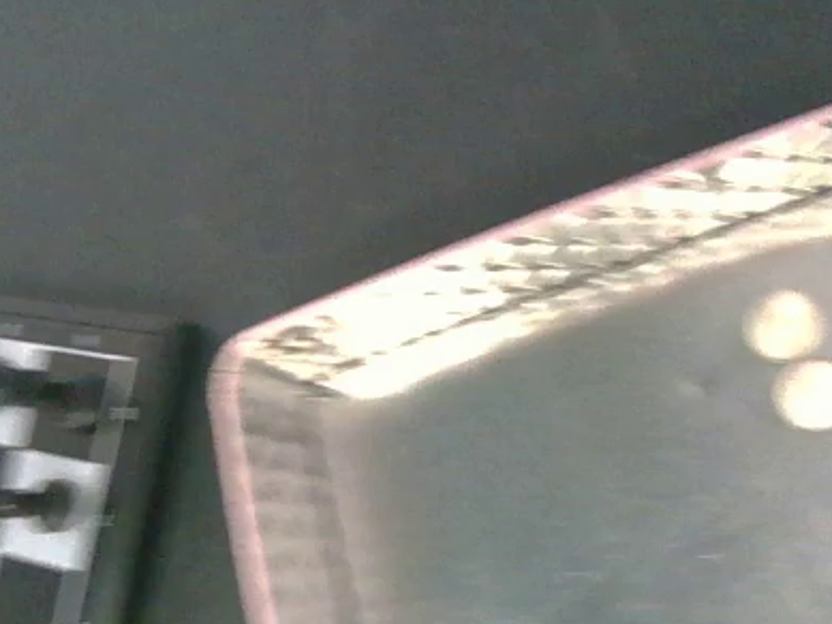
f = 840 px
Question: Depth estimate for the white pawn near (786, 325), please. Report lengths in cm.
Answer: The camera is 20.3 centimetres from the white pawn near (786, 325).

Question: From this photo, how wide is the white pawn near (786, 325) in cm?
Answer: About 1.8 centimetres.

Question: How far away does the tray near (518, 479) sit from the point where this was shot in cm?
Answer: 21.8 centimetres from the camera.

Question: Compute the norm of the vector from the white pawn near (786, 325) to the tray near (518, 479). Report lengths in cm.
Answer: It's about 7.6 centimetres.

